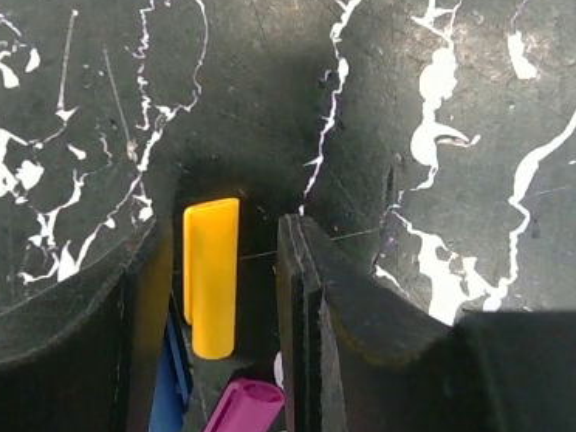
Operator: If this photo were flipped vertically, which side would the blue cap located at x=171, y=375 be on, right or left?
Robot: left
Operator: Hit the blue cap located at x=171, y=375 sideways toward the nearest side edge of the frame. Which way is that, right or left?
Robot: left
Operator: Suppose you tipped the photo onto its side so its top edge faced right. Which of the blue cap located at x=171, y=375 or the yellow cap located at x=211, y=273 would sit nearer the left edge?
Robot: the blue cap
